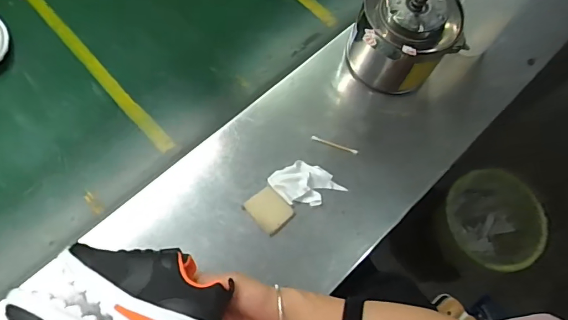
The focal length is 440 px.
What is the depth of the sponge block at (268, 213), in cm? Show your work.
Endpoints: (253, 195), (283, 225)
Actual size ≈ 5.8 cm
Size in pixels = sqrt((283 - 253)^2 + (225 - 195)^2) = 42 px
Depth = focal length * actual size / size in pixels = 440 * 5.8 / 42 = 60.8 cm
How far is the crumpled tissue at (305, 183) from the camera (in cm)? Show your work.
Endpoints: (272, 188), (346, 188)
Actual size ≈ 10.3 cm
Size in pixels = 346 - 272 = 74 px
Depth = focal length * actual size / size in pixels = 440 * 10.3 / 74 = 61.2 cm
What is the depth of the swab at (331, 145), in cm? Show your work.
Endpoints: (311, 136), (358, 153)
Actual size ≈ 7.3 cm
Size in pixels = sqrt((358 - 311)^2 + (153 - 136)^2) = 50 px
Depth = focal length * actual size / size in pixels = 440 * 7.3 / 50 = 64.2 cm
